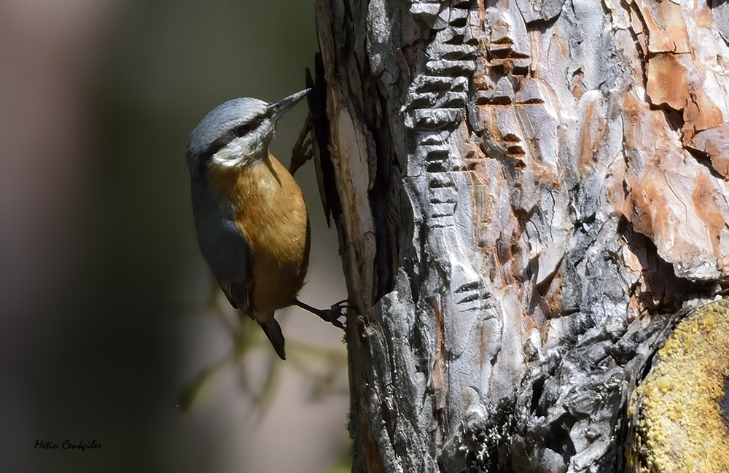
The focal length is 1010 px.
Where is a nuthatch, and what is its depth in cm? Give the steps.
Location: (251, 212)
Endpoints: (227, 103), (283, 358)
Apparent span = √((283 − 227)² + (358 − 103)²) = 261 px
Actual span ≈ 10.8 cm
Distance = focal length × actual span ÷ apparent span = 1010 × 10.8 ÷ 261 = 41.8 cm
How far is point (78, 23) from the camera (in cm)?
49.2
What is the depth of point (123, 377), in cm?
50.9
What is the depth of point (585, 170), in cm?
29.2
